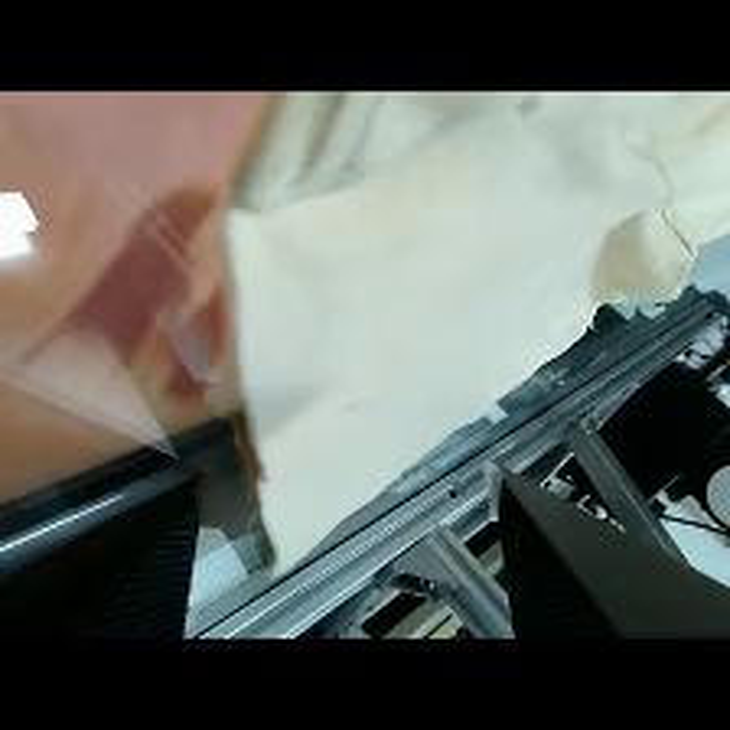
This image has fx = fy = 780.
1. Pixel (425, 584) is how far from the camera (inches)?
16in.
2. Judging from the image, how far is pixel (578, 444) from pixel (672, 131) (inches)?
11in.
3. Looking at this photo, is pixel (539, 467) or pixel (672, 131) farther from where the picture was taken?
Pixel (539, 467).
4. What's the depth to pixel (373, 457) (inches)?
12in.
